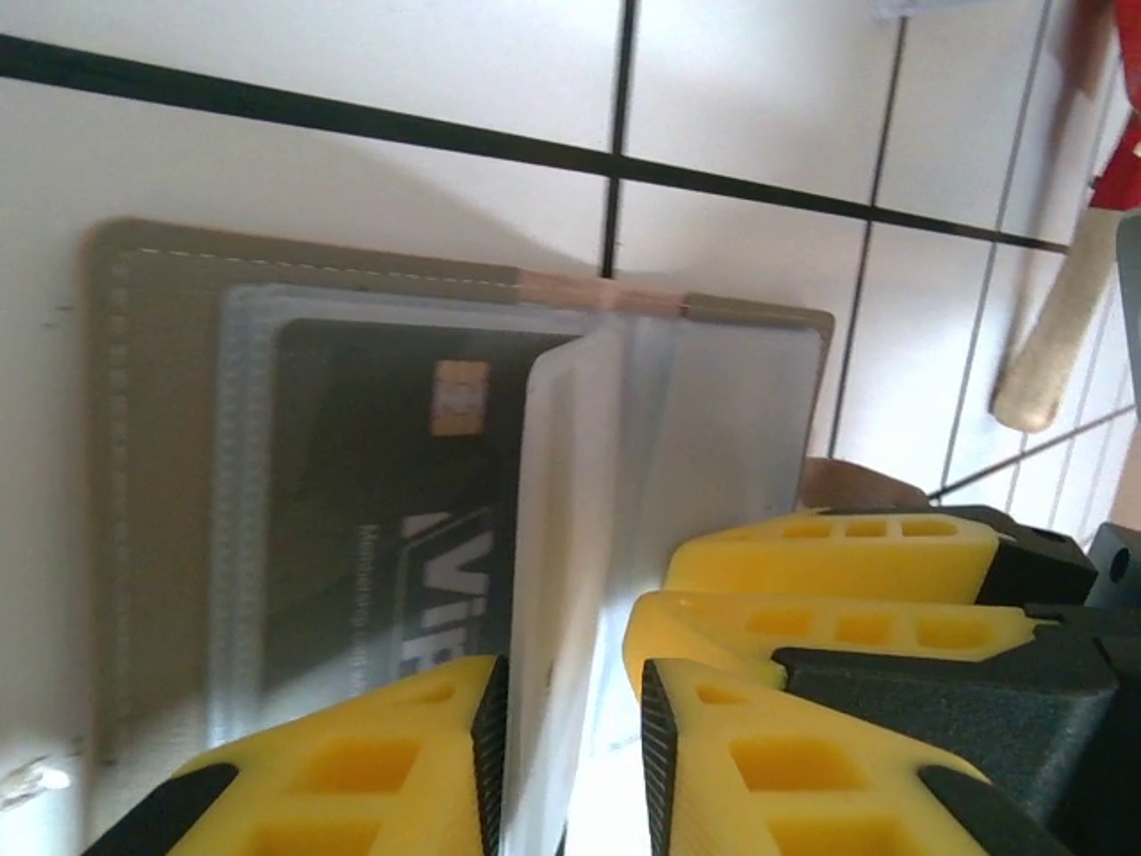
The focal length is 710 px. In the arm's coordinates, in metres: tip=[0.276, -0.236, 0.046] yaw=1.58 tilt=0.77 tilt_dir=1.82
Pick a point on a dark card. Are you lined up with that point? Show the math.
Dark card: pixel (357, 518)
Where the gripper would land if lowered vertically: (450, 603)
Error right in the image ≈ -0.015 m
Error up in the image ≈ 0.019 m
Image right, in the arm's axes = (cos(yaw), sin(yaw)) = (cos(1.58), sin(1.58)) = (-0.009, 1.000)
Image up, in the arm's axes = (-sin(yaw), cos(yaw)) = (-1.000, -0.009)
Move = error right × image right + error up × image up = -0.015 × (-0.009, 1.000) + 0.019 × (-1.000, -0.009) = (-0.019, -0.015) m
Target = tip + move = (0.276, -0.236) + (-0.019, -0.015) = (0.257, -0.251) m
Length of the move = √((-0.019)² + (-0.015)²) = 0.024 m
Lined up (within 0.02 m)? 0.024 ≥ 0.02, so no
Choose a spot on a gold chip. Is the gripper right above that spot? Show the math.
Gold chip: pixel (460, 396)
Where the gripper would land if lowered vertically: (450, 603)
Error right in the image ≈ 0.003 m
Error up in the image ≈ 0.035 m
Image right, in the arm's axes = (cos(yaw), sin(yaw)) = (cos(1.58), sin(1.58)) = (-0.009, 1.000)
Image up, in the arm's axes = (-sin(yaw), cos(yaw)) = (-1.000, -0.009)
Move = error right × image right + error up × image up = 0.003 × (-0.009, 1.000) + 0.035 × (-1.000, -0.009) = (-0.035, 0.003) m
Target = tip + move = (0.276, -0.236) + (-0.035, 0.003) = (0.241, -0.233) m
Length of the move = √((-0.035)² + 0.003²) = 0.035 m
Lined up (within 0.02 m)? 0.035 ≥ 0.02, so no
